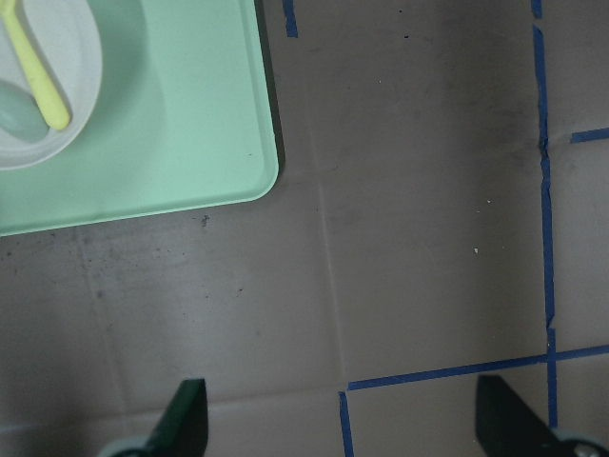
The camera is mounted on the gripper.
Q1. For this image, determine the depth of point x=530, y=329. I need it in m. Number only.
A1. 0.489

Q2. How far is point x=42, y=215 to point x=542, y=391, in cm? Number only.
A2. 57.9

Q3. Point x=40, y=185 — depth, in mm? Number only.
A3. 441

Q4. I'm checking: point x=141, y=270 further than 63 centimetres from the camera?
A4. nope

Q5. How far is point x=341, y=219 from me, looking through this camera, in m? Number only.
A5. 0.459

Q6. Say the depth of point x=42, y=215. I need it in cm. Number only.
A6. 44.6

